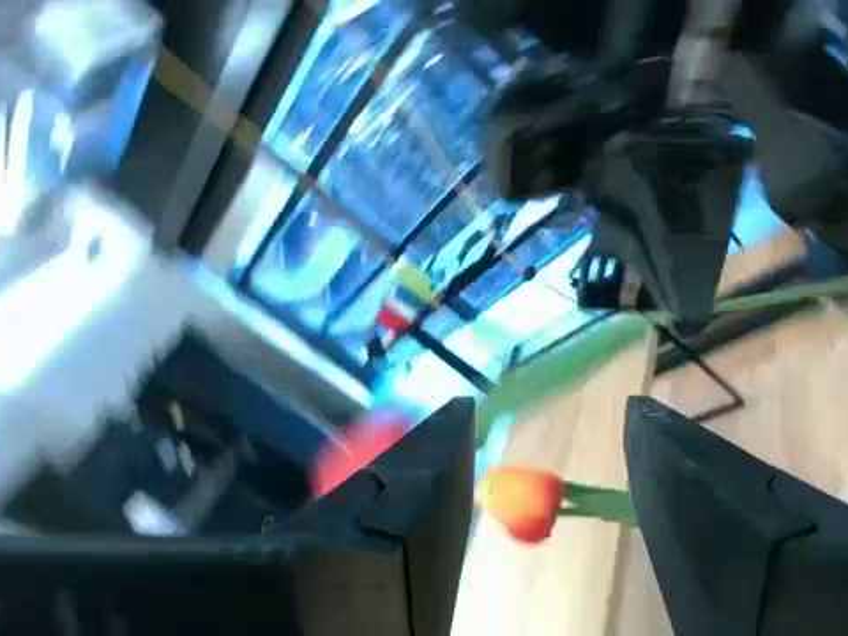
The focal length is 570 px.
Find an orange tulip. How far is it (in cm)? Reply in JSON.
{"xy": [520, 492], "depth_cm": 28.5}
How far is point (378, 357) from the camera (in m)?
3.050
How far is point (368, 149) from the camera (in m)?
3.991
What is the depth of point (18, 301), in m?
3.438
